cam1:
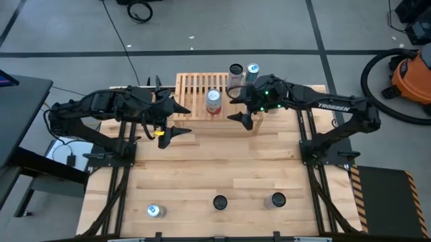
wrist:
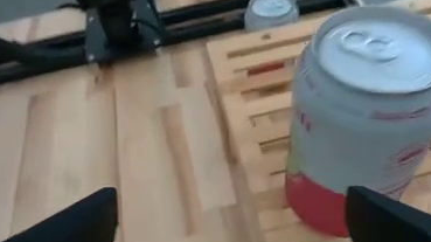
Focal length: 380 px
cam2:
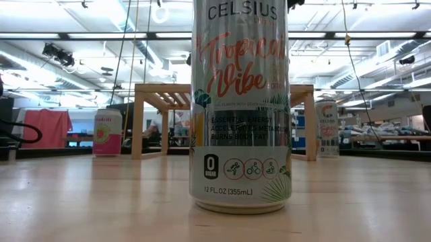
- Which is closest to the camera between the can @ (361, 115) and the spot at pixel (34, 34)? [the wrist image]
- The can @ (361, 115).
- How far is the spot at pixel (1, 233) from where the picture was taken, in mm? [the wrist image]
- 437 millimetres.
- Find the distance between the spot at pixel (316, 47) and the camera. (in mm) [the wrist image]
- 166 millimetres.
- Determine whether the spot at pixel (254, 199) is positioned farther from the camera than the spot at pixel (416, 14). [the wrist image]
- Yes.
